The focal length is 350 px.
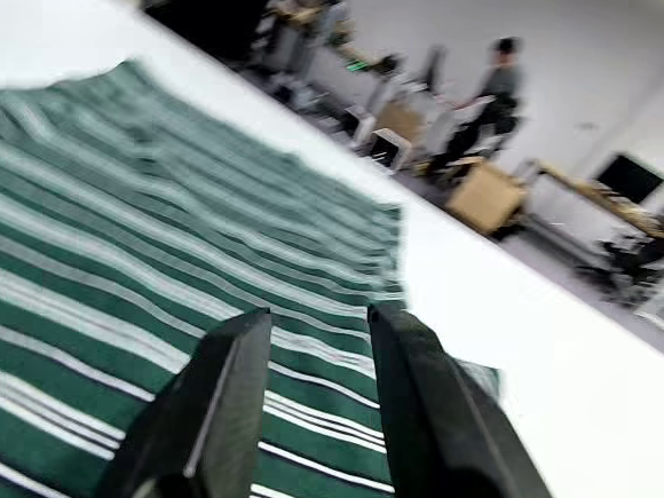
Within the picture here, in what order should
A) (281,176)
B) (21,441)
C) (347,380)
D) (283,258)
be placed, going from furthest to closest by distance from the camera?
(281,176) > (283,258) > (347,380) > (21,441)

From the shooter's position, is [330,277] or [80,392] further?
[330,277]

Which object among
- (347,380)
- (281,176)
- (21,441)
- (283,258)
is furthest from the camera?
(281,176)

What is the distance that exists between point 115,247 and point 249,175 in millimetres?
176

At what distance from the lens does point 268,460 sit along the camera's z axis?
0.472 feet

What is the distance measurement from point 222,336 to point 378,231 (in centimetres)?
31.6

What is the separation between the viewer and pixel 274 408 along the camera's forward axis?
163 millimetres

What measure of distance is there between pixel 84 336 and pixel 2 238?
0.070 m

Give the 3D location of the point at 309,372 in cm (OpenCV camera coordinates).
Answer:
(-1.2, 6.8, 18.8)

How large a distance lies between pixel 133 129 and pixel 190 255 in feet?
0.526

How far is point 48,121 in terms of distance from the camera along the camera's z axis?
25.7 centimetres

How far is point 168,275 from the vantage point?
199 mm

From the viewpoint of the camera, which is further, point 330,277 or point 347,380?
point 330,277

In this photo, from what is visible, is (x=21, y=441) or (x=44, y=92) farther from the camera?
(x=44, y=92)

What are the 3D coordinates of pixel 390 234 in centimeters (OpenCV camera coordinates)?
(6.6, -1.6, 38.8)

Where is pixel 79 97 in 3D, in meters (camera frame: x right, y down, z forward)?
(-0.215, -0.128, 0.306)

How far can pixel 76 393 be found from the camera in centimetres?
13.0

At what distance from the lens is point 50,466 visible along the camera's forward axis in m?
0.111

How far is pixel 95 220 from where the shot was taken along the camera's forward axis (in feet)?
0.676

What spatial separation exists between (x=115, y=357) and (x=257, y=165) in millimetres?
269

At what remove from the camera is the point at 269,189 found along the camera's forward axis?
0.348m

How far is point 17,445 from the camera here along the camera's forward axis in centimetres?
11.0

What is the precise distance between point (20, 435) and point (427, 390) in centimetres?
13.9
